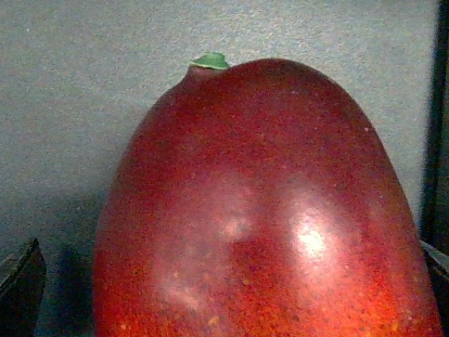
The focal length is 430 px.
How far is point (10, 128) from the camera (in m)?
0.116
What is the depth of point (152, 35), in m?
0.120
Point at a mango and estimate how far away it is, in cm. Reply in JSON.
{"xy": [265, 257], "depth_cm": 6.5}
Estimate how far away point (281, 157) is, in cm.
6.8
